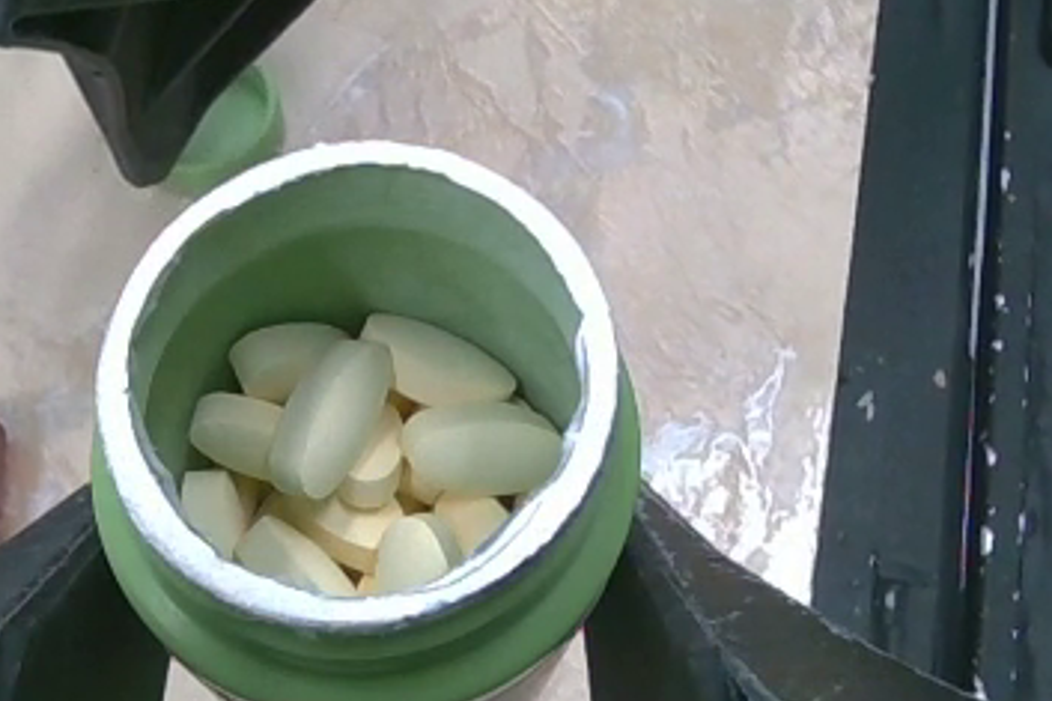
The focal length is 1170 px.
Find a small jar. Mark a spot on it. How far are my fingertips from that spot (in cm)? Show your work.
Where the fingertips would meet: at (380, 482), depth: about 14.8 cm
Small jar: at (388, 696), depth: about 9.9 cm
Forward = object depth - fingertip depth = 9.9 - 14.8 = -4.9 cm
Right of the fingertips: about 0.3 cm
Down from the fingertips: about 1.0 cm
Total distance = sqrt(forward^2 + right^2 + down^2) = sqrt((-4.9)^2 + 0.3^2 + 1.0^2) = 5.0 cm
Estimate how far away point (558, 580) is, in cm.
10.2
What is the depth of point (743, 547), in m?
0.309
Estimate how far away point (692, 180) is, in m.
0.360
